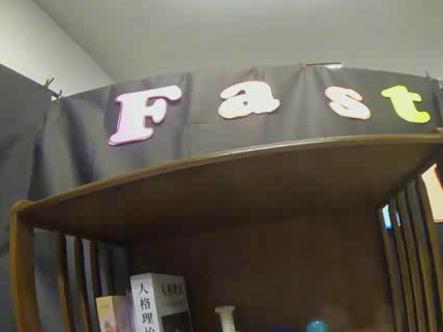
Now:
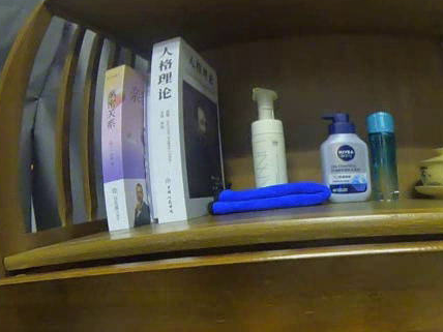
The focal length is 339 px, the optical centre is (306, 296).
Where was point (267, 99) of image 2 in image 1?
[227, 314]
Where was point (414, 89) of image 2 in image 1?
[348, 267]
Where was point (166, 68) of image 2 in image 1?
[146, 307]
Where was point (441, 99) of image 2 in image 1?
[369, 281]
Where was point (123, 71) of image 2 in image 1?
[111, 302]
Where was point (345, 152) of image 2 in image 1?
out of view
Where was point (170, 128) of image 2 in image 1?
out of view
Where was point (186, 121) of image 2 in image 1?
out of view
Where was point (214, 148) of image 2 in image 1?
out of view
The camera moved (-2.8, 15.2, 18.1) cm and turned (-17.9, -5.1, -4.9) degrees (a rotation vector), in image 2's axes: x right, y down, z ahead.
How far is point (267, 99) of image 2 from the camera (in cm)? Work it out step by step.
Match in image 1: (227, 314)
Lens distortion: too large to triangulate
Estimated depth ≈ 38.3 cm
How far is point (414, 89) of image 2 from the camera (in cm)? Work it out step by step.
Match in image 1: (348, 267)
Lens distortion: too large to triangulate
Estimated depth ≈ 44.4 cm
